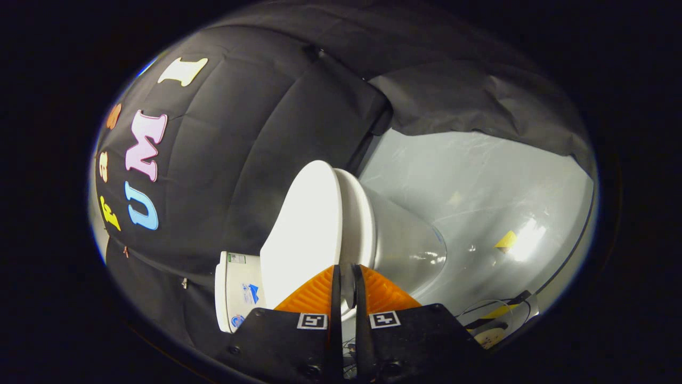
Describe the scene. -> A fisheye view shows a gripper with orange fingers in front of a white, rounded object and a white container with blue markings. Black sheeting with colorful letters covers the left and top, and a shiny grey surface is on the right. Some cables lie near the lower right.
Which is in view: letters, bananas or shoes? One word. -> Letters
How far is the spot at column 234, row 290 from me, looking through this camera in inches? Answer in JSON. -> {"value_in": 13.6}
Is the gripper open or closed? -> Nearly or fully closed
